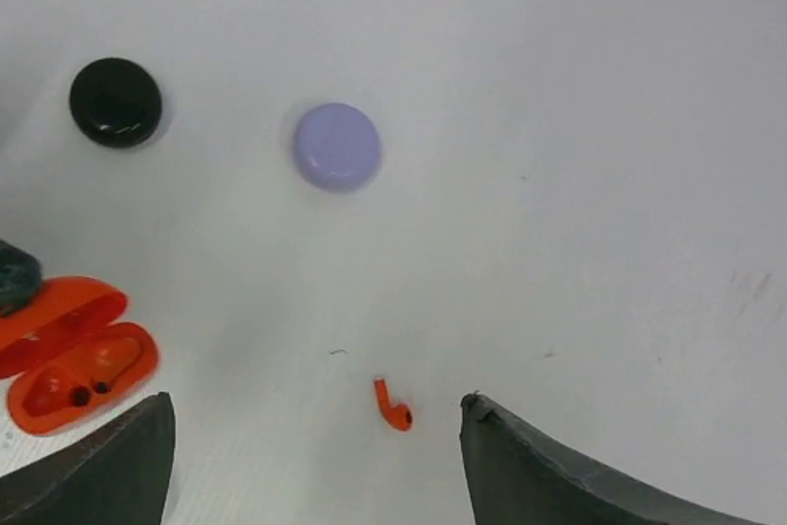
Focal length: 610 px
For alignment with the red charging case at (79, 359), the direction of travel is left.
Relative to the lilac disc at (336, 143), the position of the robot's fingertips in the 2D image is lower.
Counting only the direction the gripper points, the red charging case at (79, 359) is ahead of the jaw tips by 29 millimeters.
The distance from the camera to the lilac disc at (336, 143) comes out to 337 millimeters.
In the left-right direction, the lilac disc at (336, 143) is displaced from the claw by 9 millimeters to the right.
